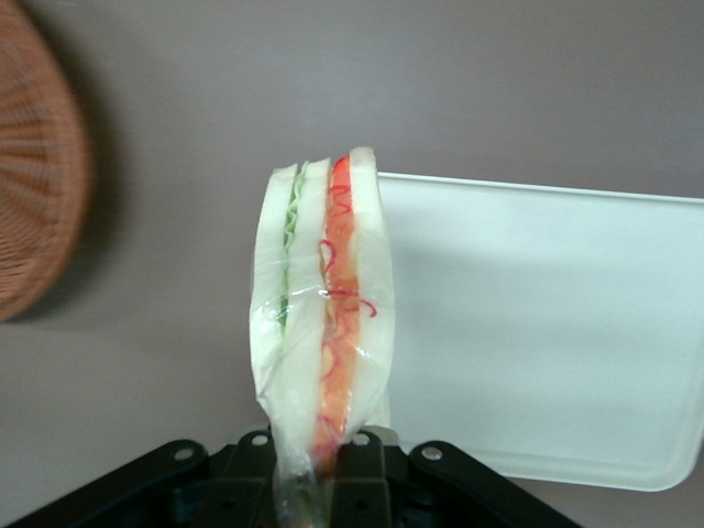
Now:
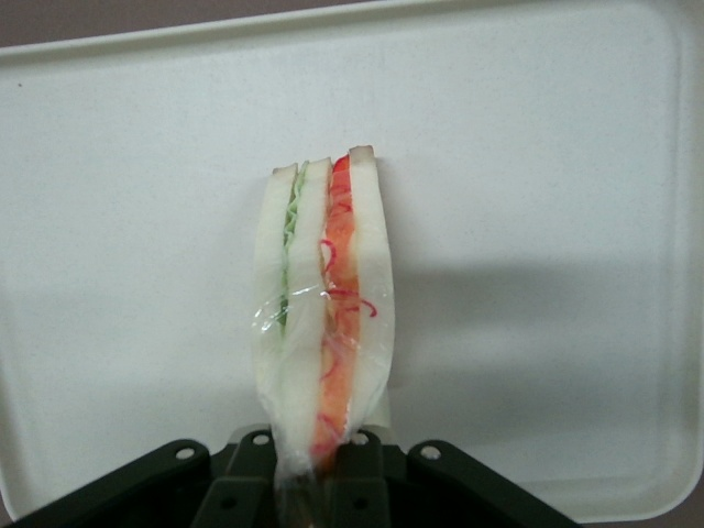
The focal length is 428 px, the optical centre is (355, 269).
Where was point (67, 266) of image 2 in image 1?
hidden
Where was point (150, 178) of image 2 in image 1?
[414, 251]
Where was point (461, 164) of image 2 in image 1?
[598, 279]
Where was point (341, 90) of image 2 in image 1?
[541, 225]
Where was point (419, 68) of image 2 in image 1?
[589, 222]
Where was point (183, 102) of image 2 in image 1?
[447, 213]
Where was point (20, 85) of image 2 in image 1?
hidden
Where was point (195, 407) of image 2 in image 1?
[402, 385]
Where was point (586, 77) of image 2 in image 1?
[682, 245]
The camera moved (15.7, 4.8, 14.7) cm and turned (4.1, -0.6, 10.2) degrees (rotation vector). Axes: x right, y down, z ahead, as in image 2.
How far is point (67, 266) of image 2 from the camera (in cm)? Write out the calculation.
Same point in image 1: hidden, so can't triangulate
Estimated depth ≈ 22.5 cm
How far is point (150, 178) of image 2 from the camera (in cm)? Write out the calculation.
Same point in image 1: (414, 251)
Lens distortion: small
Corrected for the turn = (414, 251) rotated by (-4.1, 0.6, -10.2) degrees = (417, 271)
Parallax in x = 417 − 150 = 267 px
Pixels from centre = 417 − 355 = 62 px
Depth = (focal length × move right − pixels from centre × move ahead) / parallax = (428 × 15.7 − 62 × 14.7) / 267 = (6719.6 − 911.4) / 267 = 5808.2 / 267 = 21.8 cm
